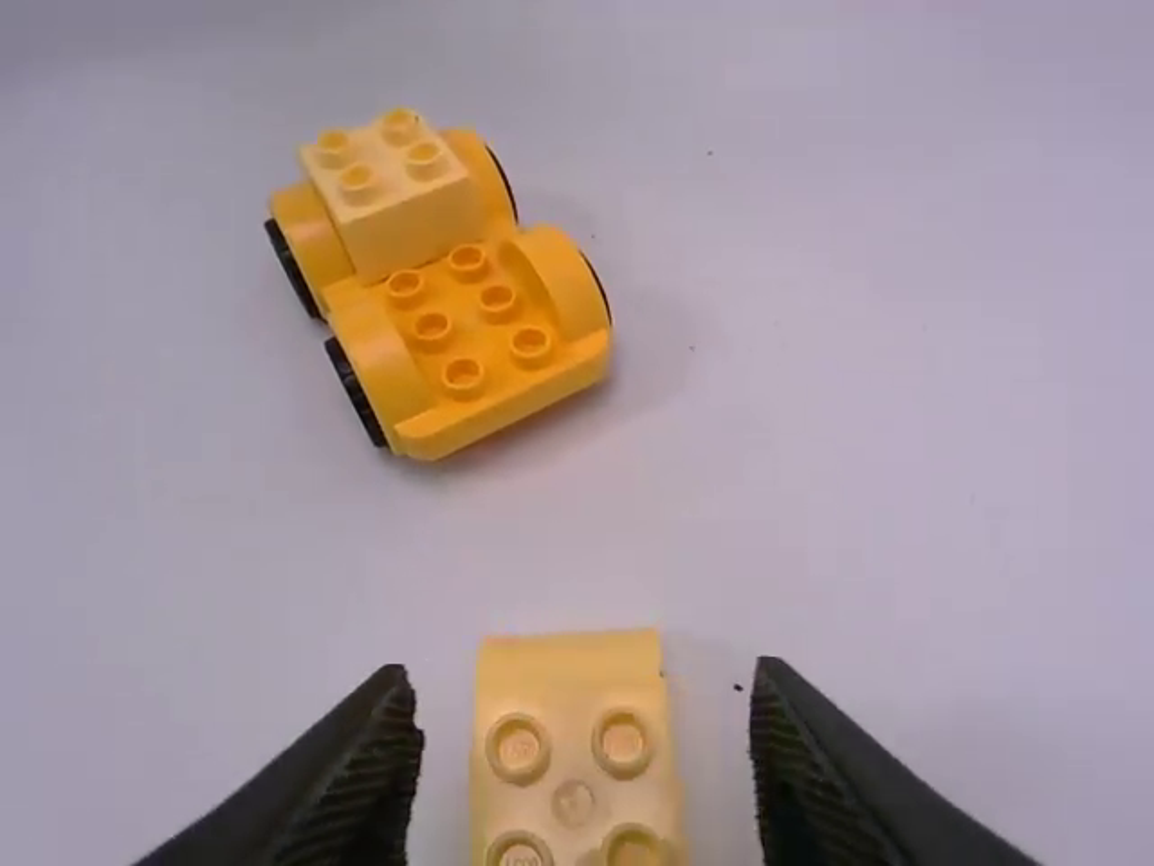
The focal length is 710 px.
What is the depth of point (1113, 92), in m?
0.235
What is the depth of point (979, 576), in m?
0.142
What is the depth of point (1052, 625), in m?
0.136
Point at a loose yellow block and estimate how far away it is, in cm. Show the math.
Pixel: (574, 697)
Endpoints: (473, 747), (675, 747)
Apparent span = 675 - 473 = 202 px
Real span ≈ 3.0 cm
Depth = focal length * real span / apparent span = 710 * 3.0 / 202 = 10.5 cm
